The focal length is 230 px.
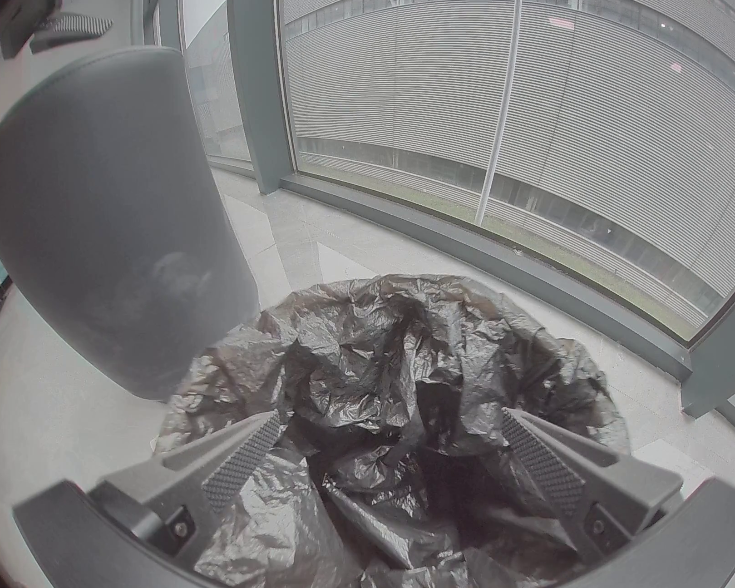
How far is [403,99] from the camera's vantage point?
470 mm

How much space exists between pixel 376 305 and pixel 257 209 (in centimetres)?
81.6

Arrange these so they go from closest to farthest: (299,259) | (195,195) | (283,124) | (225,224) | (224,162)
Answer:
1. (195,195)
2. (225,224)
3. (299,259)
4. (283,124)
5. (224,162)

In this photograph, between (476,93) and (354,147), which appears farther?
(354,147)

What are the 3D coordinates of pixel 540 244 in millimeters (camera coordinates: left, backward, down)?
(-391, -447, -115)

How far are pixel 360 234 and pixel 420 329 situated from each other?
526 millimetres

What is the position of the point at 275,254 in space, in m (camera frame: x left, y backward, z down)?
(0.234, -0.579, -0.100)

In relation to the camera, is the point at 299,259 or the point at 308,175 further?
the point at 308,175

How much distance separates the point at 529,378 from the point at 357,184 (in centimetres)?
75.2

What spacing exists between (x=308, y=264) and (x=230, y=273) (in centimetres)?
23.8

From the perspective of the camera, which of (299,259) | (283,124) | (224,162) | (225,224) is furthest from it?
(224,162)

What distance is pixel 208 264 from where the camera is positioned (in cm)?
26.7

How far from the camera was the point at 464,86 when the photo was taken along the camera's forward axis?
36.7cm

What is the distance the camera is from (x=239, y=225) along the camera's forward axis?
71.0 cm

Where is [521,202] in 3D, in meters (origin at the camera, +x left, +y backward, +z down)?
(-0.334, -0.432, -0.202)

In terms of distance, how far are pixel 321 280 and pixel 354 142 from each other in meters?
0.455

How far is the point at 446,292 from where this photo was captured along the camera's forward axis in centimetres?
13.5

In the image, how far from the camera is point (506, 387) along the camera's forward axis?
0.121m

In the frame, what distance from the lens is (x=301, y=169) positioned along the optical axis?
2.846 feet

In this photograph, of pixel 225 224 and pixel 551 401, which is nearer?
pixel 551 401

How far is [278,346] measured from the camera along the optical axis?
0.396ft

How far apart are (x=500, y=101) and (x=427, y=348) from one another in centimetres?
51.8

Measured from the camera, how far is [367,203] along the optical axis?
658 millimetres
